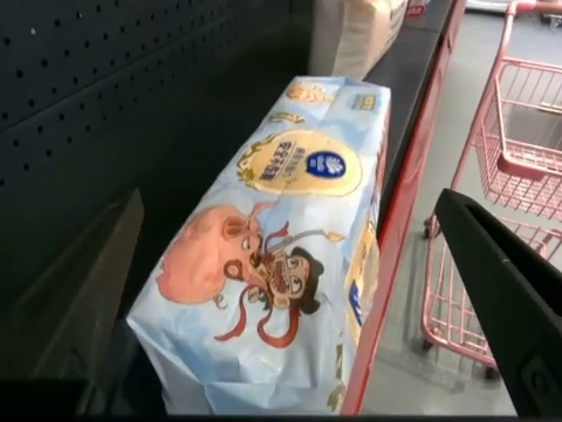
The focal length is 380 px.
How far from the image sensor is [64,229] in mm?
291

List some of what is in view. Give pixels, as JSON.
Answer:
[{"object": "pink cart", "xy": [545, 152]}]

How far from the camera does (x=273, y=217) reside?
0.502ft

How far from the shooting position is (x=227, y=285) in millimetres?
131

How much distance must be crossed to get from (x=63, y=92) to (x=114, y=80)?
0.06m

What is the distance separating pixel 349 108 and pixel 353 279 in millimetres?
121

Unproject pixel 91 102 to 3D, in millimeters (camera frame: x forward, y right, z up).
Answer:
(354, -180, 103)

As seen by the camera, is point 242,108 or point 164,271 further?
point 242,108

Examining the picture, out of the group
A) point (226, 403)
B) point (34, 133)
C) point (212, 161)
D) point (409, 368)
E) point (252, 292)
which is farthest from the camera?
point (409, 368)

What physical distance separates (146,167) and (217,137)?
8.8cm

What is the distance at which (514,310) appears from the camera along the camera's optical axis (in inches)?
3.56

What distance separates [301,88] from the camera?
0.25 m

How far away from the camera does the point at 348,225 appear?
155 millimetres

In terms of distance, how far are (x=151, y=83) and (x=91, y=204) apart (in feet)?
0.59

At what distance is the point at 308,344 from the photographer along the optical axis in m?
0.12

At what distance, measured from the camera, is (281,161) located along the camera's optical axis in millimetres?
185

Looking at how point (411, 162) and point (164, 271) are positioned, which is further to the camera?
point (411, 162)

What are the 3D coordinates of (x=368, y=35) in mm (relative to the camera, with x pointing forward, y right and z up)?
(449, 101, 203)
